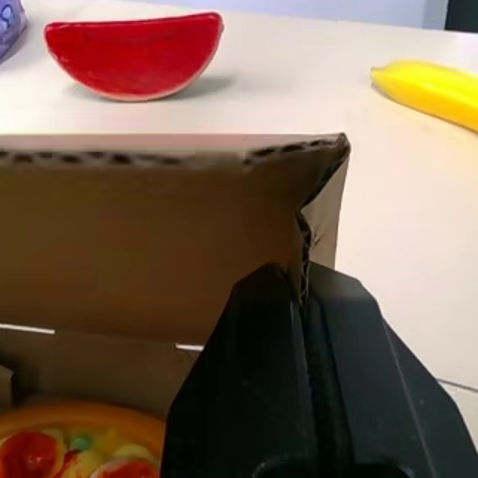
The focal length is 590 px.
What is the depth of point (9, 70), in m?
0.558
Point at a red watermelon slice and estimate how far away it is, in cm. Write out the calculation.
Position in the image: (131, 60)
Opposite edges: (60, 64), (213, 54)
Apparent span = sqrt((213 - 60)**2 + (64 - 54)**2) = 153 px
Actual span ~ 12.6 cm
Depth = focal length * actual span / apparent span = 590 * 12.6 / 153 = 48.6 cm
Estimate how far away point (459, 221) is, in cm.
35.0
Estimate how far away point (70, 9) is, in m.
0.667
